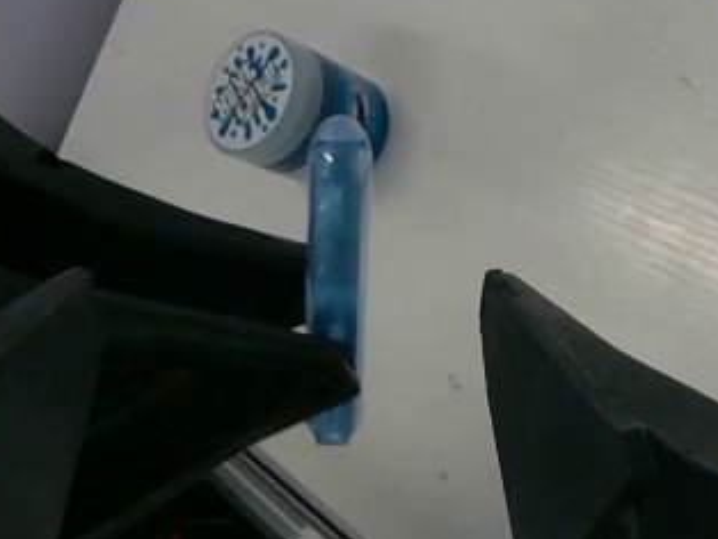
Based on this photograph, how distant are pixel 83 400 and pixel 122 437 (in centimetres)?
6.0

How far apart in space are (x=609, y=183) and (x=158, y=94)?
0.326 metres

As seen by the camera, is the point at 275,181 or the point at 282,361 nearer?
the point at 282,361

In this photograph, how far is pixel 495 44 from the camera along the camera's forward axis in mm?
421

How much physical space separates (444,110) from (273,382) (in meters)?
0.267

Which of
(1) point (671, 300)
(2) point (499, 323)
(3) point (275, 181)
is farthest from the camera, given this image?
(3) point (275, 181)

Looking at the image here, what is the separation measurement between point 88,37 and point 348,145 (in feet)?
1.883

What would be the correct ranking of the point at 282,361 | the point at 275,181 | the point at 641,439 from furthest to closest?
the point at 275,181 → the point at 282,361 → the point at 641,439

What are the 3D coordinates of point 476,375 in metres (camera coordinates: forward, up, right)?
(0.397, -0.045, 0.050)

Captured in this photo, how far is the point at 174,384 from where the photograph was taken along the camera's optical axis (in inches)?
7.51

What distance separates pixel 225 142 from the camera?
0.424 meters

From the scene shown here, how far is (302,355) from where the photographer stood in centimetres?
19.0

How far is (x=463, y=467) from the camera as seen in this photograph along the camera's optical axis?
39.2 centimetres

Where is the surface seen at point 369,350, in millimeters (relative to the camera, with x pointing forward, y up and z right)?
(435, -38, 4)

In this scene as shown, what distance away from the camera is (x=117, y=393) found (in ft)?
0.623

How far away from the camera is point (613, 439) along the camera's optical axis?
84 millimetres

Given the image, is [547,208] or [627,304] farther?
[547,208]

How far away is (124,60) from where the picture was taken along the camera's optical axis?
619mm

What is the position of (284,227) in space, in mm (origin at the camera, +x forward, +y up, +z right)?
(485, 23, -41)

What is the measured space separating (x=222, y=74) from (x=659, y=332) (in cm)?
23.4

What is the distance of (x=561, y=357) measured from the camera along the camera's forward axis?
106mm

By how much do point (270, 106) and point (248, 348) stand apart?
0.790 feet

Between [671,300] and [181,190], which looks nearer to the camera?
[671,300]
